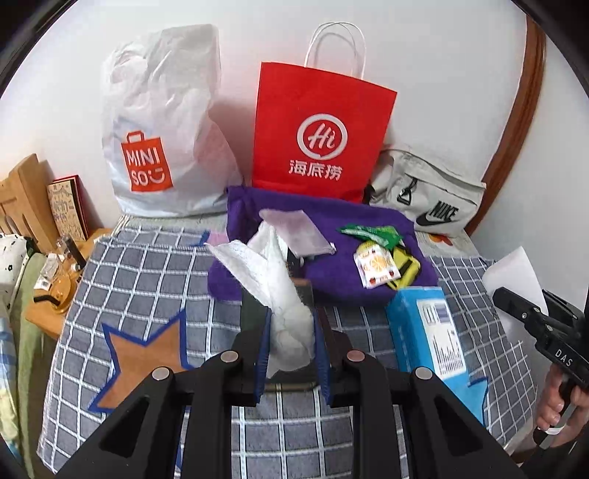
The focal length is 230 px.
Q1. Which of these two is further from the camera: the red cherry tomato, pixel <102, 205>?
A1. I can't find the red cherry tomato in this picture.

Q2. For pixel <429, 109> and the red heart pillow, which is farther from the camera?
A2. There isn't a red heart pillow in this view.

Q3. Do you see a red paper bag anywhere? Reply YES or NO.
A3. YES

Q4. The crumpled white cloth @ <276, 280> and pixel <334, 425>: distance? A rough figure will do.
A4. about 205 millimeters

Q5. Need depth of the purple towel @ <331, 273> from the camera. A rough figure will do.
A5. about 344 millimeters

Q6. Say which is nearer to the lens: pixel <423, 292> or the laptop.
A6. I don't see a laptop.

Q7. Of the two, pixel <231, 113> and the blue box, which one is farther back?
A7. pixel <231, 113>

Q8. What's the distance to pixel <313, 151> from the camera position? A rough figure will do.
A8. about 362 millimeters

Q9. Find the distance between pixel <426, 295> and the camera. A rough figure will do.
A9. about 275 millimeters

